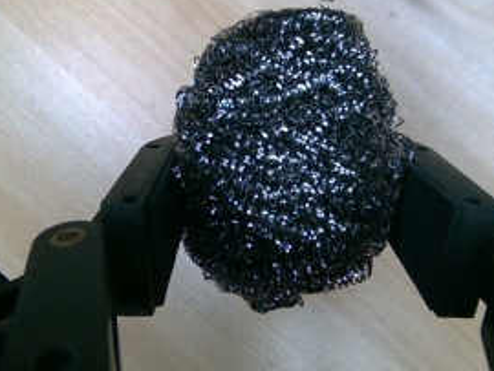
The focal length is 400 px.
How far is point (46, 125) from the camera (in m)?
0.17
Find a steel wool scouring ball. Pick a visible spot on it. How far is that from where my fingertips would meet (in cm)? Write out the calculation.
Where the fingertips would meet: pixel (281, 174), depth: about 11.2 cm
Steel wool scouring ball: pixel (295, 156), depth: about 7.0 cm
Ahead = object depth - fingertip depth = 7.0 - 11.2 = -4.2 cm
Right of the fingertips: about -0.1 cm
Down from the fingertips: about -0.6 cm
Distance = sqrt(ahead^2 + right^2 + down^2) = sqrt((-4.2)^2 + (-0.1)^2 + (-0.6)^2) = 4.2 cm
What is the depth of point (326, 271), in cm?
7.4
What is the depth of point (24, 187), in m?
0.18
